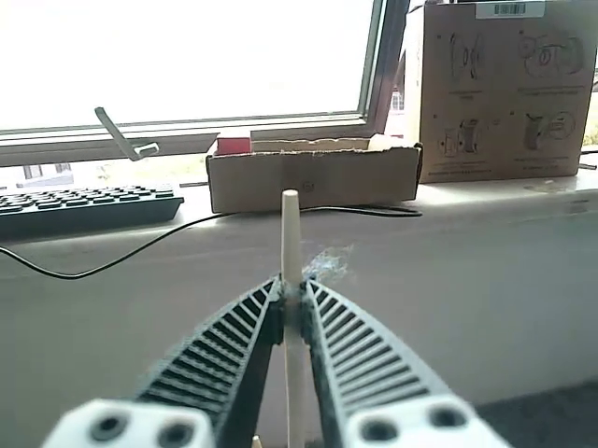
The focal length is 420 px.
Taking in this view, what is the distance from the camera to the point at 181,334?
0.40m

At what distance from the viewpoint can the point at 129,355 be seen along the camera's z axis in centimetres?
39.1

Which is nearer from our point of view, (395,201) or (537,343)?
(395,201)

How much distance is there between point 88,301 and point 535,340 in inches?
19.05

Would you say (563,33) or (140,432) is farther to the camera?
(563,33)

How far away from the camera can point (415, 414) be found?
0.248 feet

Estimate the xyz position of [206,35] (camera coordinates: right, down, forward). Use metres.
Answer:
(-0.142, -0.290, 0.650)

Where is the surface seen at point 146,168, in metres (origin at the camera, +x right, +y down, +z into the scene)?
(-0.256, -0.092, 0.705)

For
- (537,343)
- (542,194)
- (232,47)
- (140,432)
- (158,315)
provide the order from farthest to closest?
(232,47), (537,343), (542,194), (158,315), (140,432)

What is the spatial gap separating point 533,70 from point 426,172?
5.83 inches

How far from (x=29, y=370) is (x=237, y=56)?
1.707 feet

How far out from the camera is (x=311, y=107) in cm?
75.6

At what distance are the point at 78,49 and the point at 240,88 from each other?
245mm

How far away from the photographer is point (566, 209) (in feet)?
1.40

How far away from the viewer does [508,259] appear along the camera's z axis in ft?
1.46

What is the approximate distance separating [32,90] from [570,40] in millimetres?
716

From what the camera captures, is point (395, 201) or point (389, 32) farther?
point (389, 32)

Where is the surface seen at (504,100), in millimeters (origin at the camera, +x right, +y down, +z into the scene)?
(218, -131, 450)

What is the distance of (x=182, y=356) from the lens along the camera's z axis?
99 millimetres

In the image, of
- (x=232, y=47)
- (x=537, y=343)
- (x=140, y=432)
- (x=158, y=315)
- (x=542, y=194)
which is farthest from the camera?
(x=232, y=47)

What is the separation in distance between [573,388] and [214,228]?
0.50 meters

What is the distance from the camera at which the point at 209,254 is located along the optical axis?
1.189 ft

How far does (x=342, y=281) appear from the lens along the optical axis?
1.351 feet
